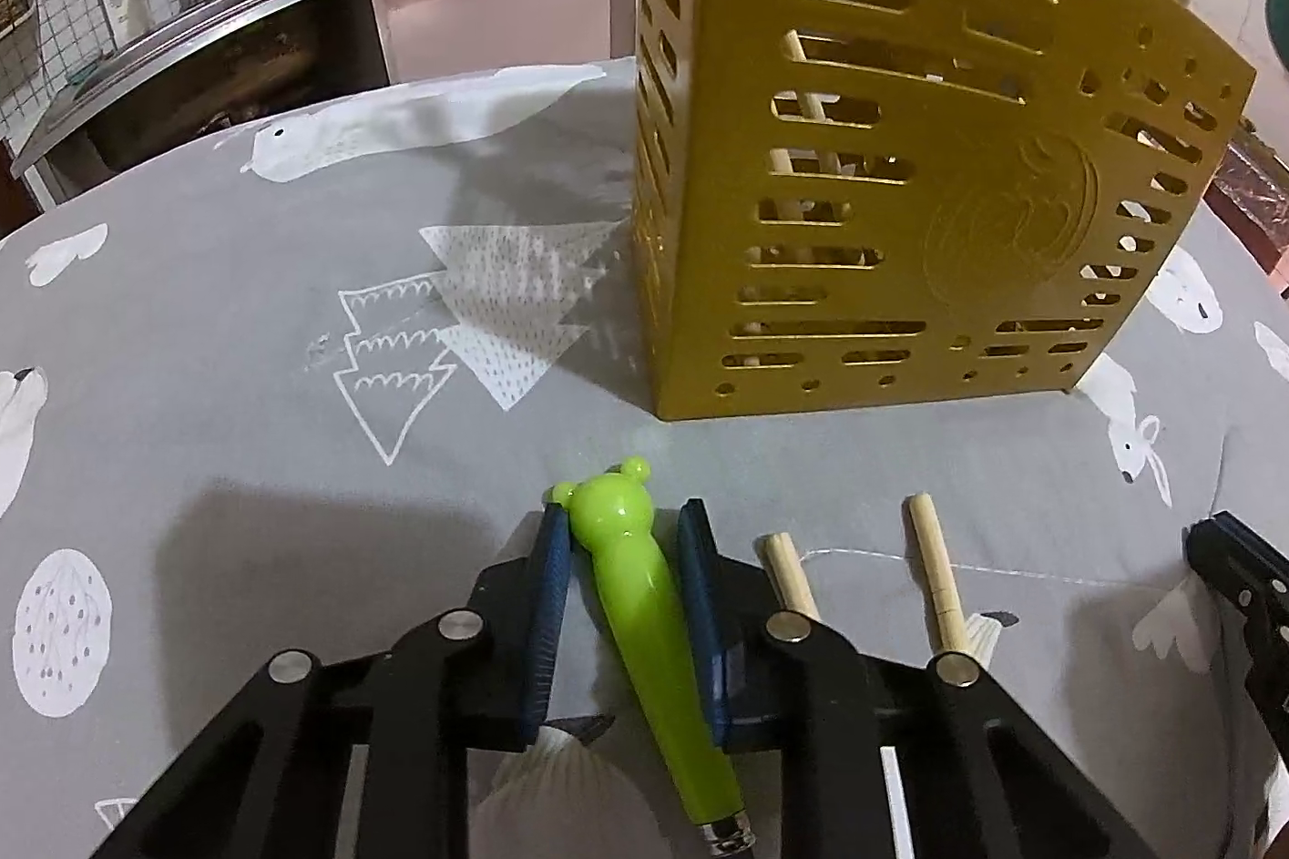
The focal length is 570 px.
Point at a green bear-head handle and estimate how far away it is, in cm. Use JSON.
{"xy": [609, 509], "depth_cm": 11.1}
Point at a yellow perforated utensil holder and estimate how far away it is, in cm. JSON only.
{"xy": [928, 135], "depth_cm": 7.9}
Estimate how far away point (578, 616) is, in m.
0.112
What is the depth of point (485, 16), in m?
0.861
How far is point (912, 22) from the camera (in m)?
0.063
